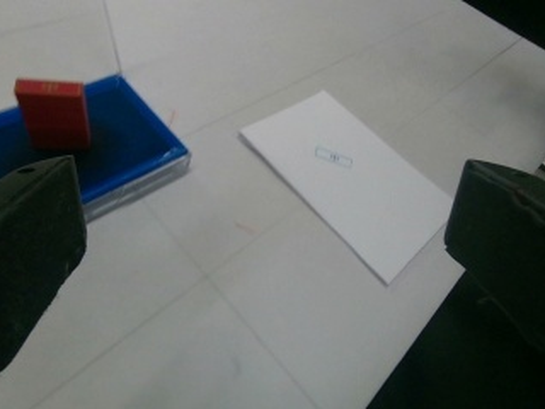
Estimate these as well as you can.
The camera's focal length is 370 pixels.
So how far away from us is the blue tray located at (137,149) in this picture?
22.8 cm
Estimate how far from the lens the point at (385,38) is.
42.6 cm
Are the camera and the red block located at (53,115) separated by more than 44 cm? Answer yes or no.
no
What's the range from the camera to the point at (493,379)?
23.0 cm
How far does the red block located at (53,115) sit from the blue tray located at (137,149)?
5.2 cm
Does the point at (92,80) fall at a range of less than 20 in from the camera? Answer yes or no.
yes
